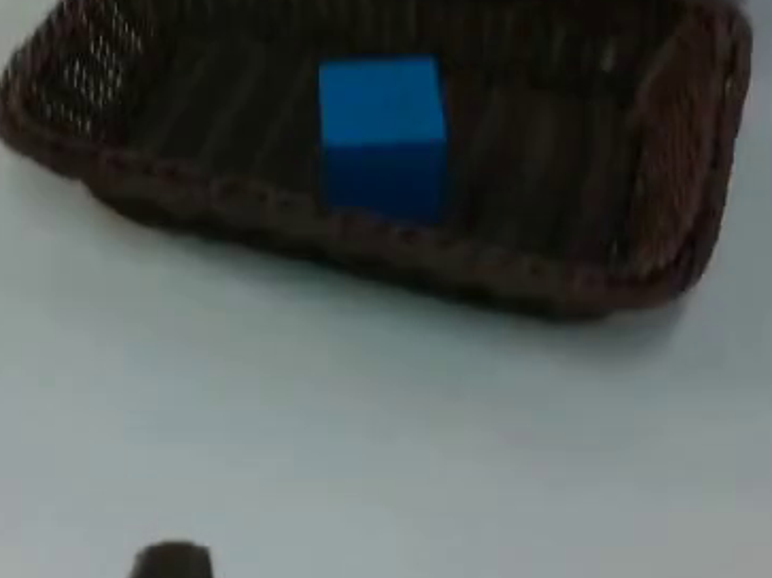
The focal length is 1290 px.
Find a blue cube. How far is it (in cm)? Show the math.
Location: (383, 128)
Edge pixels: (321, 145), (444, 139)
Size in pixels = sqrt((444 - 321)^2 + (145 - 139)^2) = 123 px
True size: about 4.9 cm
Depth = focal length * true size / size in pixels = 1290 * 4.9 / 123 = 51.4 cm
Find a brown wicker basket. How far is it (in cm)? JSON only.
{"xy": [162, 90], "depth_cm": 61.8}
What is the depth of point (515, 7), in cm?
59.6
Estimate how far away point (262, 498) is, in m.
0.478
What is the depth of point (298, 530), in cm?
46.8
